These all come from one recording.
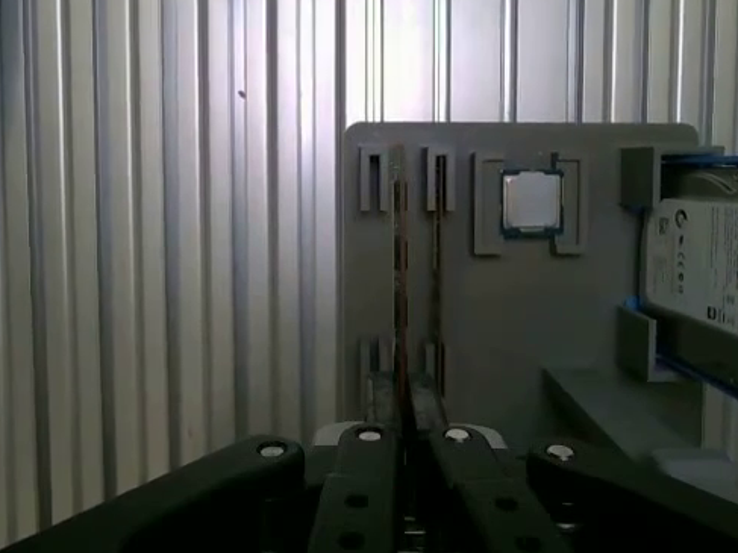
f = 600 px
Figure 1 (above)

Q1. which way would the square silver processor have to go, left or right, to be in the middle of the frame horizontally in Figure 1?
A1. left

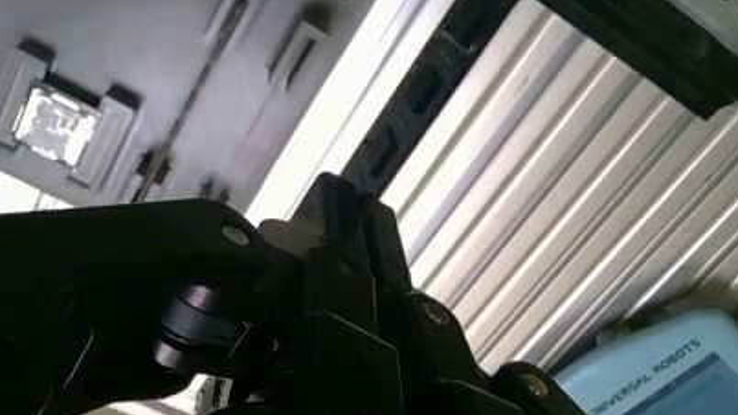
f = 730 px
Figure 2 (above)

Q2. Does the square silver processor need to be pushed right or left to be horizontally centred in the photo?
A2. right

